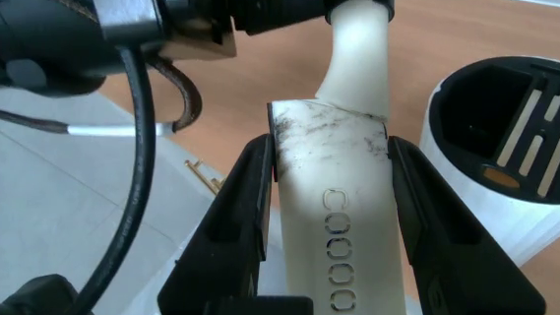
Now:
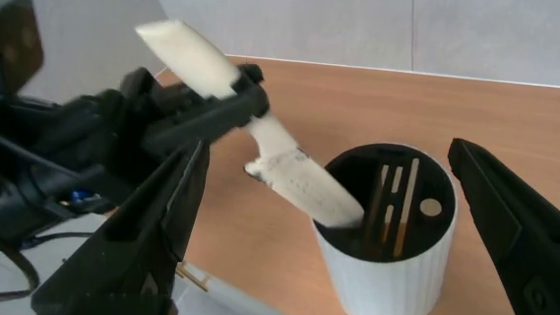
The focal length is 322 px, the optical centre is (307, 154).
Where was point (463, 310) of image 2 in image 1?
[554, 277]
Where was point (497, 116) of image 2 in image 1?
out of view
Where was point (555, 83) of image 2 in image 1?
out of view
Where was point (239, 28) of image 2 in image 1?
out of view
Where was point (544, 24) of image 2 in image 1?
out of view
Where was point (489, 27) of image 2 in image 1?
out of view
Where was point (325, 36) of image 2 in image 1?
out of view
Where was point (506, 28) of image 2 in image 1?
out of view
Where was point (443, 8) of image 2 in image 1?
out of view
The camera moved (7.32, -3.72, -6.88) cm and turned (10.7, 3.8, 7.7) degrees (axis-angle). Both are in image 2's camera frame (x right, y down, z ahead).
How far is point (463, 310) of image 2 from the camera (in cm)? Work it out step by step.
Match in image 1: (554, 277)
Lens distortion: small
Without the rotation = (554, 277) rotated by (-10.7, -3.8, -7.7) degrees = (558, 308)
Parallax in x = 558 − 463 = 95 px
Pixels from centre = 558 − 307 = 251 px
Depth = (focal length × move right − pixels from centre × move ahead) / parallax = (322 × 7.32 − 251 × (-6.88)) / 95 = (2357.04 − (-1726.88)) / 95 = 4083.92 / 95 = 43.0 cm
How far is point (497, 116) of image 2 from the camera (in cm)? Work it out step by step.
Match in image 1: out of view, so can't triangulate
Estimated depth ≈ 62.8 cm
